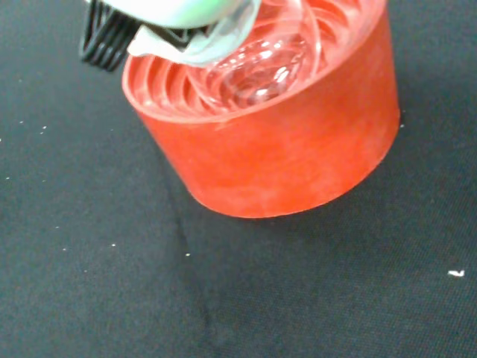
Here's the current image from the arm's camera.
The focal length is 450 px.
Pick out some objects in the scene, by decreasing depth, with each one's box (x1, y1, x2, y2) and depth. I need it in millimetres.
- clear plastic cup: [188, 0, 321, 111], 165 mm
- red plastic container: [123, 0, 399, 218], 143 mm

